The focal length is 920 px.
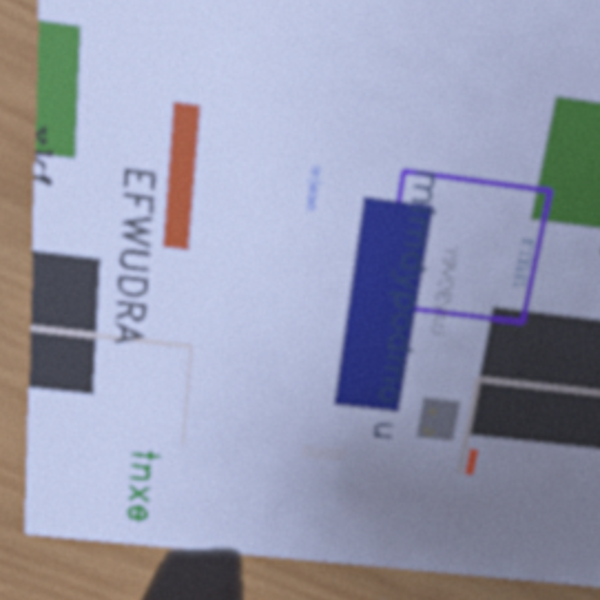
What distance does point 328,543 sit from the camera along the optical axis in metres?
0.163

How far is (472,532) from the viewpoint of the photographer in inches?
6.41

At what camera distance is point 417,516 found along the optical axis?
162mm

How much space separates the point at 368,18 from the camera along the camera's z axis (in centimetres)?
13.9

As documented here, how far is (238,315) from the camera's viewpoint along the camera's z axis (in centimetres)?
15.2

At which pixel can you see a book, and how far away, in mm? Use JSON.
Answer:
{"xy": [514, 156], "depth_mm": 144}

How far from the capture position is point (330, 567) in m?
0.178

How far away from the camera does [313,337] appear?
15.3 cm

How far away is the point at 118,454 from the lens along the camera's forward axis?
15.9cm
